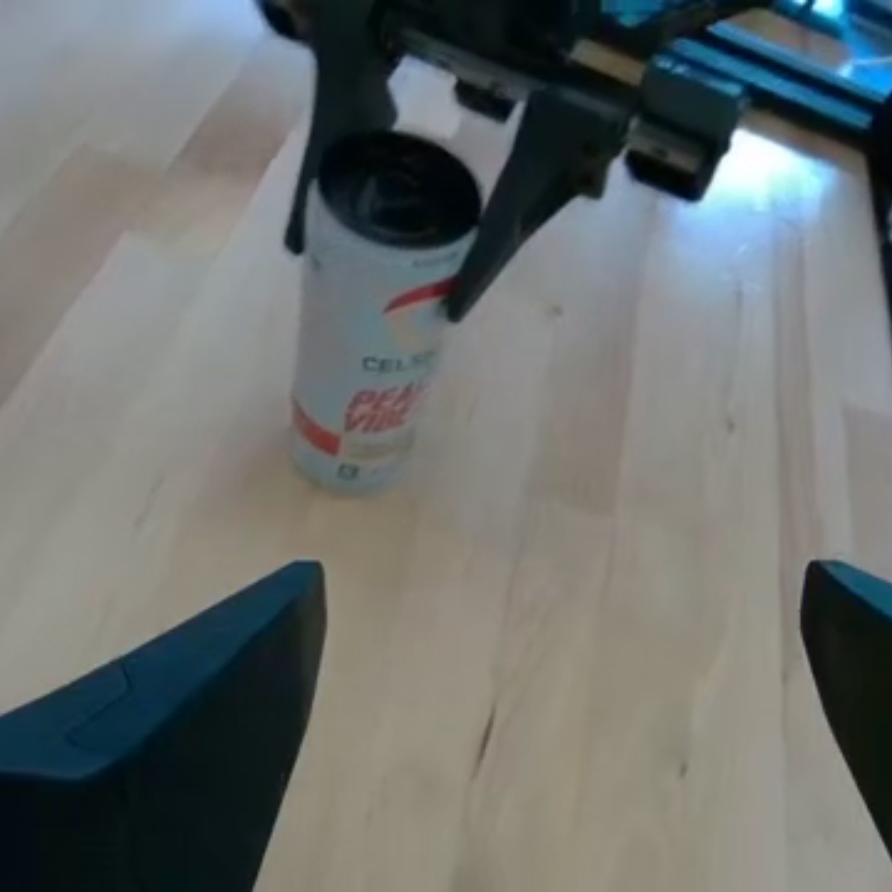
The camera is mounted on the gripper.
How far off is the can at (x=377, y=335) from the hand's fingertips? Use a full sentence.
Right now, the can at (x=377, y=335) is 7.3 inches from the gripper tips.
